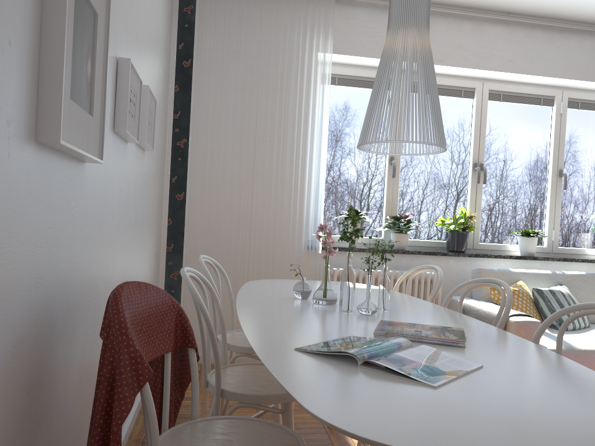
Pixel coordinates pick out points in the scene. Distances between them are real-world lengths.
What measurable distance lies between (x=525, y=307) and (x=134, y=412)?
264cm

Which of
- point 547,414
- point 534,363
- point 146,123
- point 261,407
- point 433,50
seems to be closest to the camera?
point 547,414

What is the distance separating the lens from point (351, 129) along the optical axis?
14.2ft

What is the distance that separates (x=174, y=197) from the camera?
3.88 metres

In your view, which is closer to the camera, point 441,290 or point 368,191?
point 441,290

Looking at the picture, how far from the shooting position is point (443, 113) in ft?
14.6

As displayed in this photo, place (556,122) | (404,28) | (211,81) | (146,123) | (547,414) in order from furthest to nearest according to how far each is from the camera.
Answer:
(556,122)
(211,81)
(146,123)
(404,28)
(547,414)

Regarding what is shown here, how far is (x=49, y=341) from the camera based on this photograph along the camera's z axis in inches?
50.1

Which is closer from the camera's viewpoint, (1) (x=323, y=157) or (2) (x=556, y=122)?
(1) (x=323, y=157)

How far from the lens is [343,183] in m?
4.34

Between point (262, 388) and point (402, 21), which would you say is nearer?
point (402, 21)

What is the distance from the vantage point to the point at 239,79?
151 inches

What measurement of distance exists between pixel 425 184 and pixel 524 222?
39.0 inches

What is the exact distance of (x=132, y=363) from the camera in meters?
1.17

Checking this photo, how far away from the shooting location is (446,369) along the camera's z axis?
1.23 m

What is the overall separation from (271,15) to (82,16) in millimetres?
2876

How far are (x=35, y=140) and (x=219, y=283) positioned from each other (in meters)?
1.68

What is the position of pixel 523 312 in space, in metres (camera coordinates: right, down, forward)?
(1.56, 0.55, 3.56)

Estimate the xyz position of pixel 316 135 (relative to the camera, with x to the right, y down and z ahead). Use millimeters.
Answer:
(149, -743, 3944)

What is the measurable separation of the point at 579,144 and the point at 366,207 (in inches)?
81.7

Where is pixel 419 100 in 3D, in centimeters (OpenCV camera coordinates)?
(37, -41, 159)

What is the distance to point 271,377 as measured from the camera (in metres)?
1.97

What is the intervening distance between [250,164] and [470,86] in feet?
6.81
